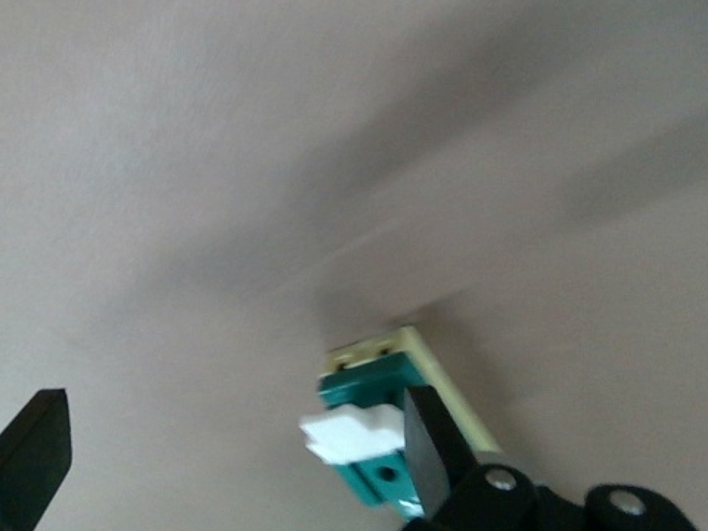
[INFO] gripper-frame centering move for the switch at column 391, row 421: 6cm right / 3cm down
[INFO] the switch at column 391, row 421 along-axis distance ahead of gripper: 5cm
